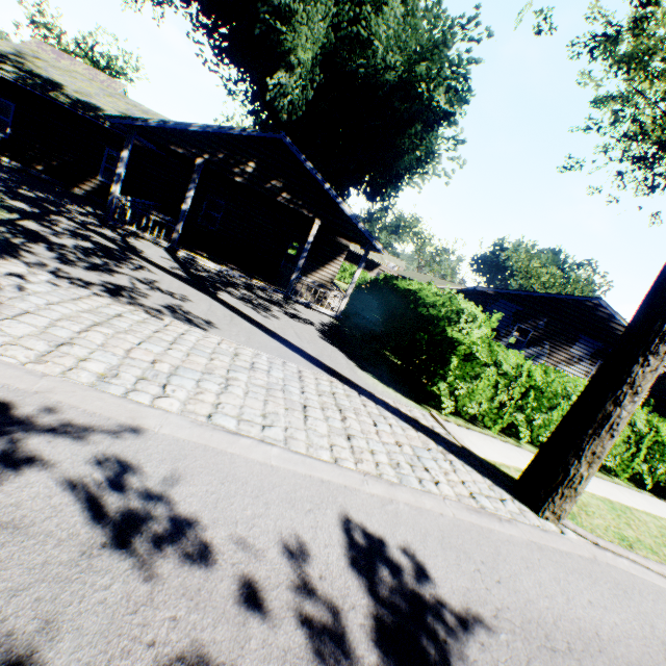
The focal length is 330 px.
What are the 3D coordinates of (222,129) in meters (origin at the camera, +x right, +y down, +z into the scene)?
(-4.04, -7.41, 12.13)

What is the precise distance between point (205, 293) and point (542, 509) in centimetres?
940

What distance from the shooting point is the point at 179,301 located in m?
8.19

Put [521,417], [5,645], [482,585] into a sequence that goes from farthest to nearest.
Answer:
[521,417], [482,585], [5,645]

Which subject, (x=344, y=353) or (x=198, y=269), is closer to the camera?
(x=344, y=353)

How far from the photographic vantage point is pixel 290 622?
2.47 meters

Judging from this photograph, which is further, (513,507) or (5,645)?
(513,507)

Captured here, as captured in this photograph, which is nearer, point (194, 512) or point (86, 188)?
point (194, 512)

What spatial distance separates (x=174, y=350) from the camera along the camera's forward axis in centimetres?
556

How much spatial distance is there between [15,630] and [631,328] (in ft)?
25.6

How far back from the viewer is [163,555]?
253 centimetres

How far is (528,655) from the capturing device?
10.1 feet

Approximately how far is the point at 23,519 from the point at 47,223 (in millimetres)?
10363

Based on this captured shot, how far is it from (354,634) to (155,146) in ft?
59.8

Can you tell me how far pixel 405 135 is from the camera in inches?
934

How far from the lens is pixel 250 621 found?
7.75ft

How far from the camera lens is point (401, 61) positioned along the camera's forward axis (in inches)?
747

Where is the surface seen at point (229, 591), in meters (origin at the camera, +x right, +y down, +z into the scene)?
(-0.77, 1.93, 2.49)

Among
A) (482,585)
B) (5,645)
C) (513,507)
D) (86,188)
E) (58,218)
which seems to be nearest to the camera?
(5,645)

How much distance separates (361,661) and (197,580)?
1.34 metres

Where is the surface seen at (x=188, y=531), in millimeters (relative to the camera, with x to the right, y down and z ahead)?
(-1207, 1660, 2789)

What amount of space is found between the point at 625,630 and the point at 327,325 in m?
10.7

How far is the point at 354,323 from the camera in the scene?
16578 millimetres
